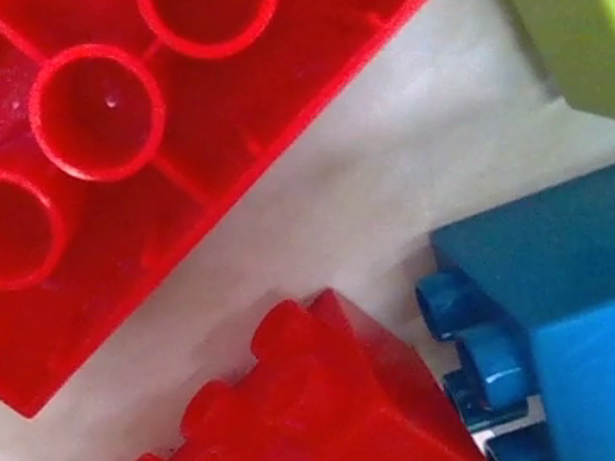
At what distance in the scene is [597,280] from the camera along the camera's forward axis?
7.3 centimetres

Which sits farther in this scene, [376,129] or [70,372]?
[376,129]

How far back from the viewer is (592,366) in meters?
0.07

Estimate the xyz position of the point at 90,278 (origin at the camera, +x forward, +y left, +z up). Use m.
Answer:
(0.070, 0.023, -0.005)

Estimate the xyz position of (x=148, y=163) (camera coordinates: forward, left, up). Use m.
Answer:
(0.069, 0.017, 0.007)

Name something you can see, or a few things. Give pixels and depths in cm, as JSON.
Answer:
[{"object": "long red brick", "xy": [119, 119], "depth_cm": 6.8}]

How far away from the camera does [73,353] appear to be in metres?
0.07

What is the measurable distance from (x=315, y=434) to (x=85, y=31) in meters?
0.05

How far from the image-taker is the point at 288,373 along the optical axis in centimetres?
8.2

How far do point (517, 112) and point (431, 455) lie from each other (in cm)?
4.7

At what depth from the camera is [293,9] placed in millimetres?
66

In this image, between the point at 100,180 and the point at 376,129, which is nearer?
the point at 100,180

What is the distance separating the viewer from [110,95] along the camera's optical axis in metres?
0.07

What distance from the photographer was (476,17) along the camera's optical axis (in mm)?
89

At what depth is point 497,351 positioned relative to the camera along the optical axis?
0.07 m

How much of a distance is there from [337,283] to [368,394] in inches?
1.08
